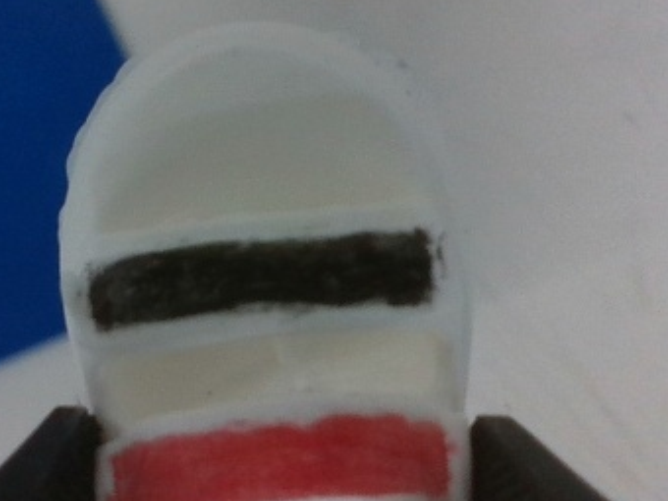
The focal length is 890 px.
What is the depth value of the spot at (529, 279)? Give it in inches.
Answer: 7.6 inches
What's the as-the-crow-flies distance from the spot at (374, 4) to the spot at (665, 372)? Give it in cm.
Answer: 10.0 centimeters
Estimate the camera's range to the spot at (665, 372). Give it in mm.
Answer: 201 millimeters
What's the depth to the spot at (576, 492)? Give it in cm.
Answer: 9.7 centimeters
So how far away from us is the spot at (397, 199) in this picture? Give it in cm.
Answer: 11.5 centimeters
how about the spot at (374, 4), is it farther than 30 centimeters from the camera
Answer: no
